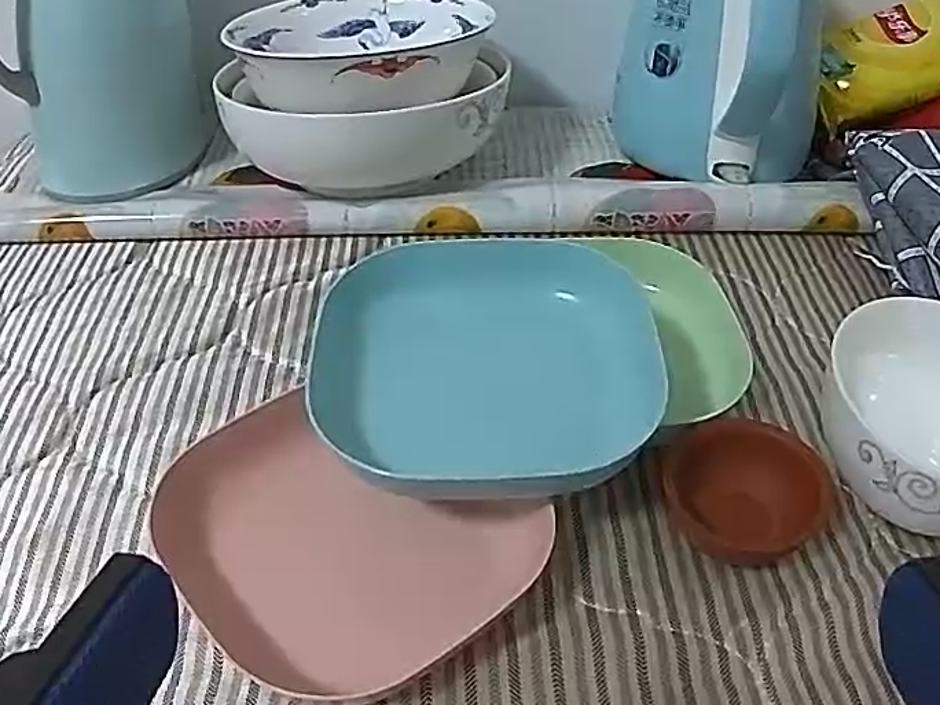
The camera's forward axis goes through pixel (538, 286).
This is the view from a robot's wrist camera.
**Identify the blue kettle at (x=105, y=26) and give its position relative to the camera as x, y, z in cm, using the axes x forward, y left, z up.**
(46.0, 26.8, 18.6)

